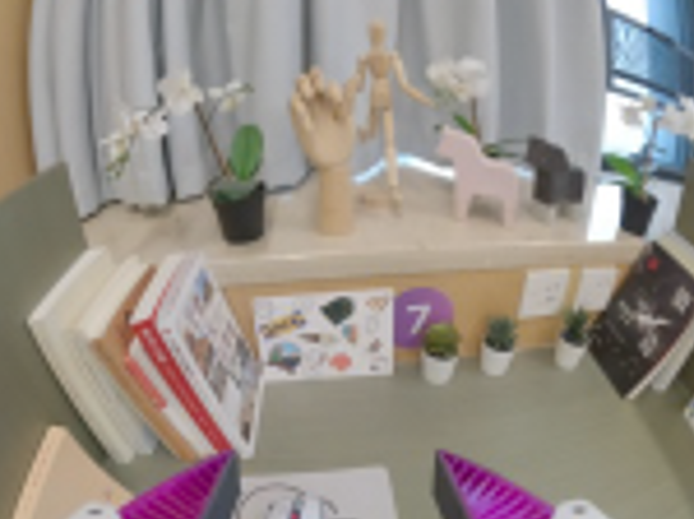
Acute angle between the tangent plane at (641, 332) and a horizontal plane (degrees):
63
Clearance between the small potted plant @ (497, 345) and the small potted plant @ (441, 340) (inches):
1.8
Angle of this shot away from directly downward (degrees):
63
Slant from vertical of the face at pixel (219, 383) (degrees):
13
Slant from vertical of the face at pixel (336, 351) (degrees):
11
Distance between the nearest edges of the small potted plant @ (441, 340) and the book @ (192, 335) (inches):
9.9
